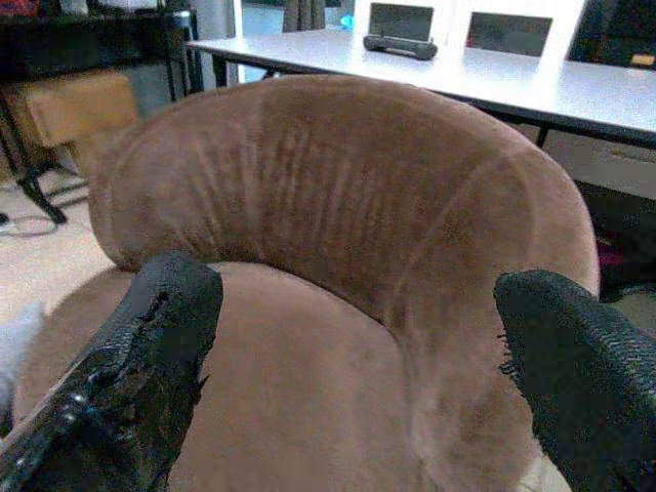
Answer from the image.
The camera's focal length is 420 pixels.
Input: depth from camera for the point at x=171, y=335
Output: 7.2 cm
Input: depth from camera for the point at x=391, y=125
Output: 67.6 cm
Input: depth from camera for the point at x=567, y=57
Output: 118.1 cm
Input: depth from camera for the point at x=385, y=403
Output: 58.5 cm
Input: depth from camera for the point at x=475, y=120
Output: 63.0 cm
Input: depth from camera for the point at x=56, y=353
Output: 61.0 cm
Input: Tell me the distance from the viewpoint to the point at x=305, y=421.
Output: 53.4 cm
